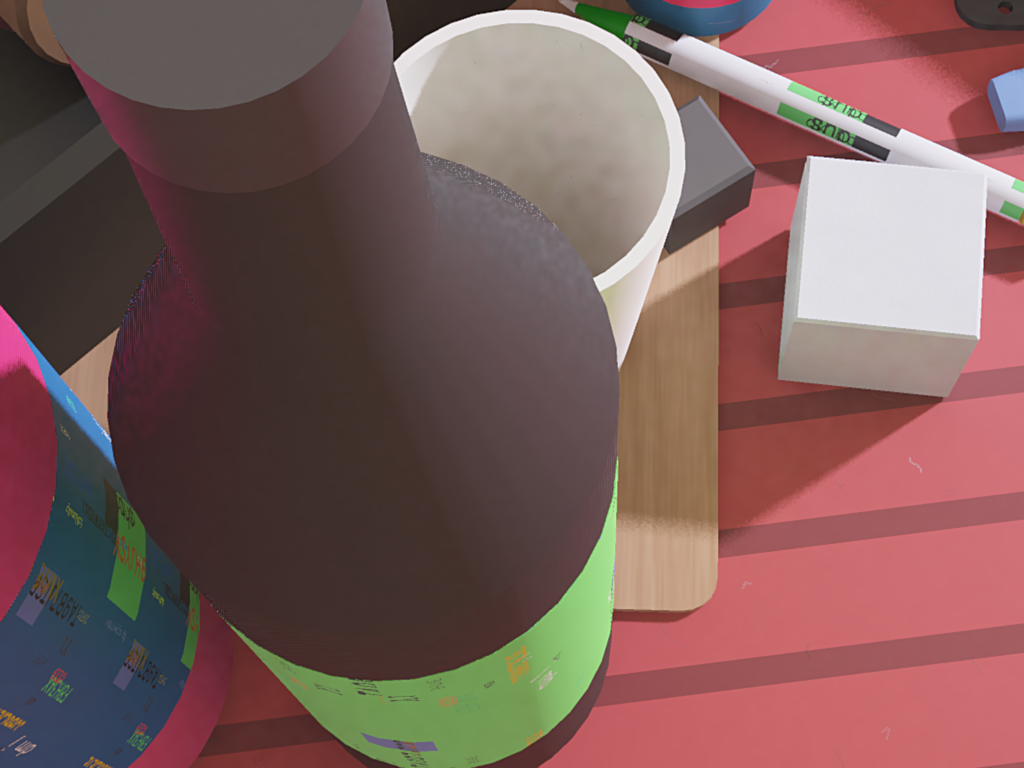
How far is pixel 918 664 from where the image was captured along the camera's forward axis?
1.459 feet

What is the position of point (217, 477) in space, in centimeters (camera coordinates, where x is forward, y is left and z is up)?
(24.3, 3.9, -1.2)

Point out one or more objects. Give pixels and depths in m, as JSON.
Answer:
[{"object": "block", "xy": [883, 276], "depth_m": 0.432}]

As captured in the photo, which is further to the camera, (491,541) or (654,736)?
(654,736)

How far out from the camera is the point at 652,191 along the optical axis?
401 millimetres

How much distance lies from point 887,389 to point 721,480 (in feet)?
0.157

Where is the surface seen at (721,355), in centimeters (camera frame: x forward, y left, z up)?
(47.3, -5.3, 0.7)

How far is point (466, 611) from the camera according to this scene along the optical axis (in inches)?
10.34

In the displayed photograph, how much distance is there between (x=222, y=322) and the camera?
0.704ft

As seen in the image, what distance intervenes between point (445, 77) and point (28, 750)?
162mm

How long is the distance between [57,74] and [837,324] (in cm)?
22.4

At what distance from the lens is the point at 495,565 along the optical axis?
258mm

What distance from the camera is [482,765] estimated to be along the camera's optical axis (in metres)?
0.401

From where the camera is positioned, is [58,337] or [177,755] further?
[58,337]

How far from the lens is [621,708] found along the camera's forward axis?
17.50 inches

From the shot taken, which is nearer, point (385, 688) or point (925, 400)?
point (385, 688)

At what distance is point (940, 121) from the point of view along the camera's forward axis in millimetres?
491

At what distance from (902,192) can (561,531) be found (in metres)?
0.205
